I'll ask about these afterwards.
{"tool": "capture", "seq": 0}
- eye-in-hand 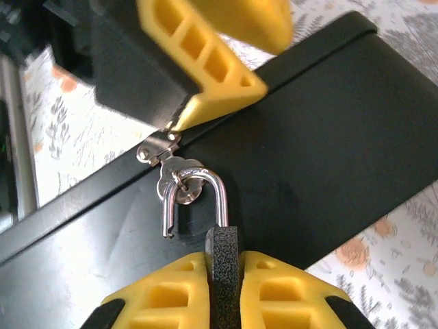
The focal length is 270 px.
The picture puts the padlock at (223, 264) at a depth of 7.9 centimetres.
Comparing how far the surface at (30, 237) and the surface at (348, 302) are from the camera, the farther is the surface at (30, 237).
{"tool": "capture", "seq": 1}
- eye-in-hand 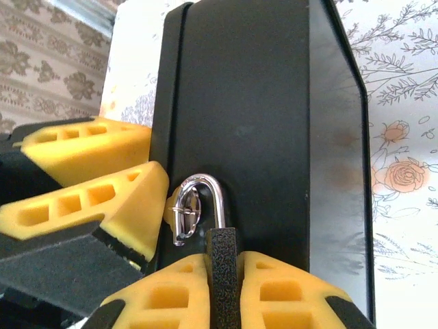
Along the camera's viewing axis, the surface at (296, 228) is 9.5 centimetres out.
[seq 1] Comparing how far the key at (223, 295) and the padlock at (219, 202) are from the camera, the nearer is the key.
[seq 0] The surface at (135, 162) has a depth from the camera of 12.3 centimetres.
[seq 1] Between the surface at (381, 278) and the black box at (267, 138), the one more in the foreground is the black box at (267, 138).
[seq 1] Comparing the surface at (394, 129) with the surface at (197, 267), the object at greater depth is the surface at (394, 129).
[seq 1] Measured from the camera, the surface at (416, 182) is 21.4 centimetres away.
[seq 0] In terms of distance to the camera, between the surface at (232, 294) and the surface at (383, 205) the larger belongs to the surface at (383, 205).
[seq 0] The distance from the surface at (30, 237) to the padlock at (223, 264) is 9.9 centimetres.
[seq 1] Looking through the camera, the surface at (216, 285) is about 7.7 centimetres away.
